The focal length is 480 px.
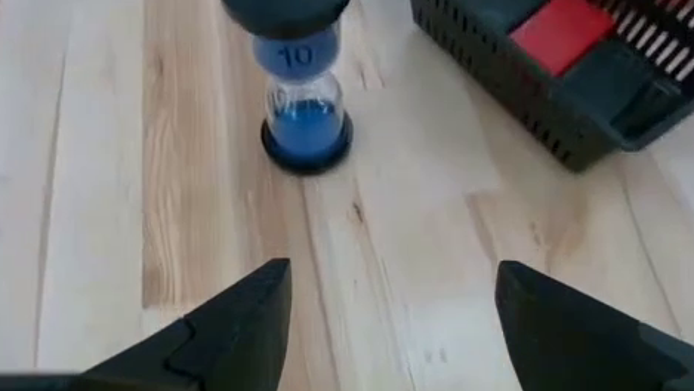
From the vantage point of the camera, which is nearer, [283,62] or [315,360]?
[283,62]

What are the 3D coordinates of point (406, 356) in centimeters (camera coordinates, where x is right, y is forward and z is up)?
(2.5, 20.1, -6.7)

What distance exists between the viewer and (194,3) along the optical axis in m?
0.295

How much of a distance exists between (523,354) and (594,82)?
20.3 centimetres

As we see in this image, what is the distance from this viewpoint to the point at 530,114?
0.234 m

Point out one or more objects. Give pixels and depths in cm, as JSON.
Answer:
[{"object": "red block", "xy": [560, 33], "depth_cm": 25.8}]

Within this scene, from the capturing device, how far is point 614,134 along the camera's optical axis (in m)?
0.188

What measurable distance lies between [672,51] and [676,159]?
0.058 metres

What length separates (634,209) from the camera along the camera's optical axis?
0.232 meters

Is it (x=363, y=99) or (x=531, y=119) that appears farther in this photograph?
(x=363, y=99)

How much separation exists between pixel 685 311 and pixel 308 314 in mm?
167

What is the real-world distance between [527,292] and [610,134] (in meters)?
0.128

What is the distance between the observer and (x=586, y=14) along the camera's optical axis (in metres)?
0.264

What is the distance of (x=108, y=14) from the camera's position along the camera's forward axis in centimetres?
29.1

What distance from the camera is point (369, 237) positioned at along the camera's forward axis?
22.6cm

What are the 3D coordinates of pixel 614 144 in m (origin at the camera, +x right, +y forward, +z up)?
(0.106, 0.188, 0.020)

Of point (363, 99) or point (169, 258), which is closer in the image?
point (169, 258)

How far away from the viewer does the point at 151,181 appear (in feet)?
0.782
